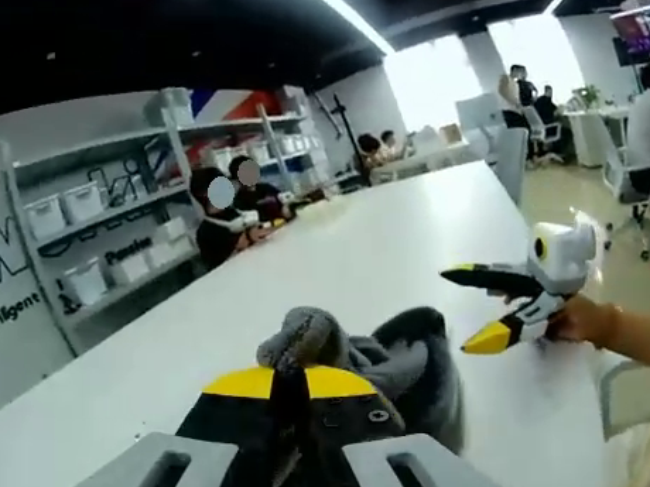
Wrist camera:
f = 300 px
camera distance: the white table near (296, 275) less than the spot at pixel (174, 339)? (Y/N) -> N
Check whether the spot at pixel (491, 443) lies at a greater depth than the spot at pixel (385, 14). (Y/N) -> N
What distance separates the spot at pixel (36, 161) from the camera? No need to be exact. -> 1245mm
